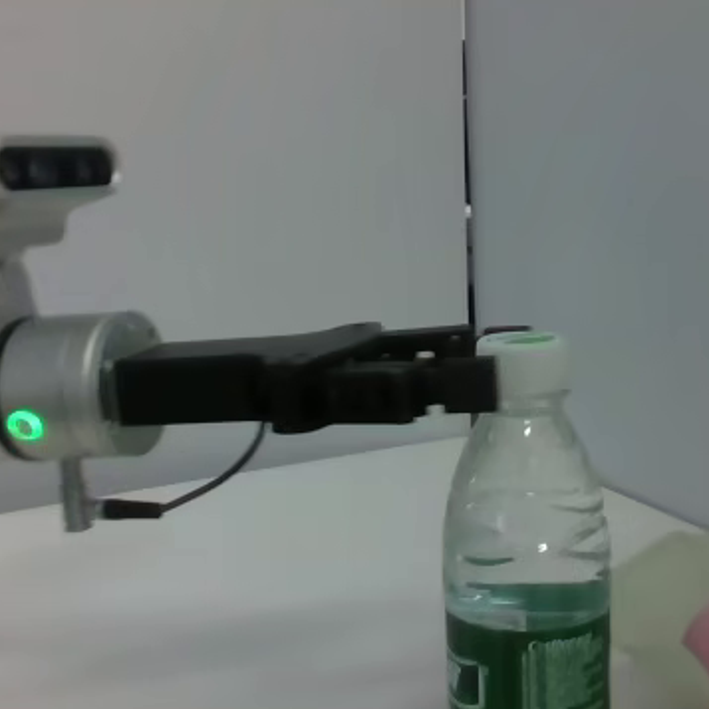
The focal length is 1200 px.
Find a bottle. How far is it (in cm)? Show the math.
Position in the image: (525, 527)
Edge pixels: (445, 582), (608, 582)
Apparent span = 608 - 445 = 163 px
Physical span ≈ 5.6 cm
Distance from the camera = focal length · physical span / apparent span = 1200 · 5.6 / 163 = 41.2 cm
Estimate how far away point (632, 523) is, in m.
0.776
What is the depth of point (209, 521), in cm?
80.9
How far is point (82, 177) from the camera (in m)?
0.465
